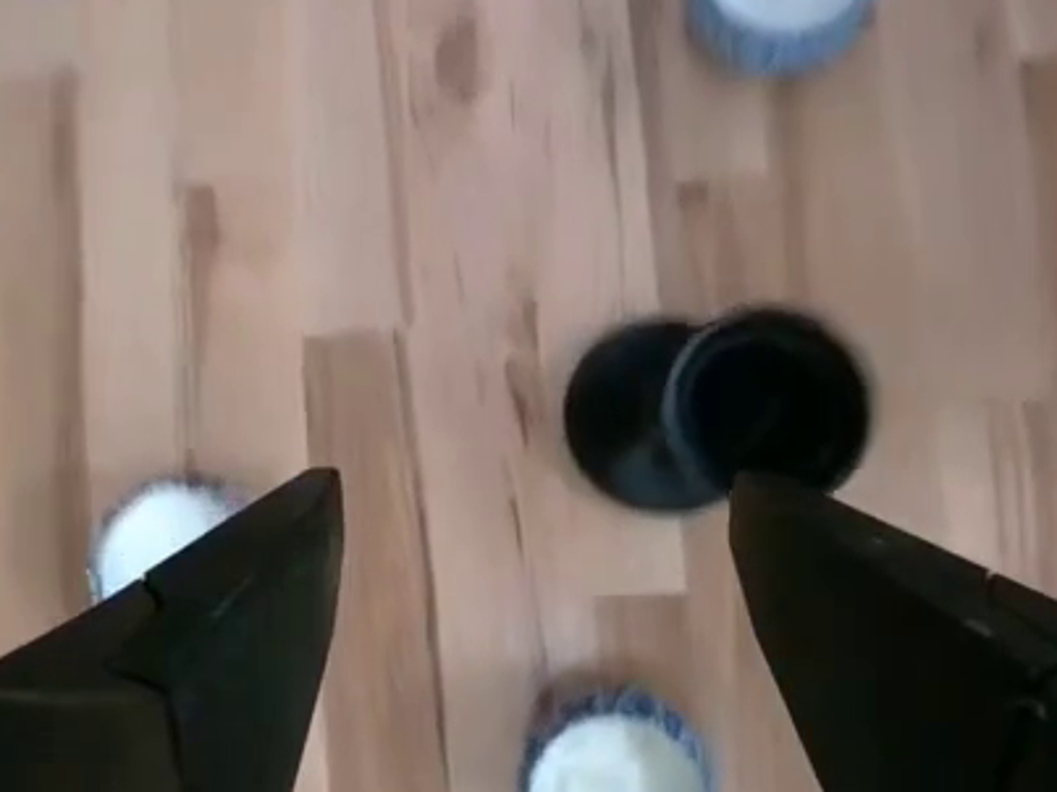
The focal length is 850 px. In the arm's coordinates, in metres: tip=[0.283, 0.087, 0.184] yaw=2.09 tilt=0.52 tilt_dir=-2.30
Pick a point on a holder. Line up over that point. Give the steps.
Holder: at (714, 407)
Going straight down, the gripper lands at: (602, 484)
Offset right in the image ≈ 0.024 m
Offset up in the image ≈ 0.014 m
Image right, in the arm's axes = (cos(yaw), sin(yaw)) = (cos(2.09), sin(2.09)) = (-0.496, 0.868)
Image up, in the arm's axes = (-sin(yaw), cos(yaw)) = (-0.868, -0.496)
Move = offset right · image right + offset up · image up = 0.024 · (-0.496, 0.868) + 0.014 · (-0.868, -0.496) = (-0.024, 0.014) m
Target = tip + move = (0.283, 0.087) + (-0.024, 0.014) = (0.259, 0.101) m
Length of the move = √((-0.024)² + 0.014²) = 0.028 m
Lined up already (within 0.02 m)? 0.028 ≥ 0.02, so no
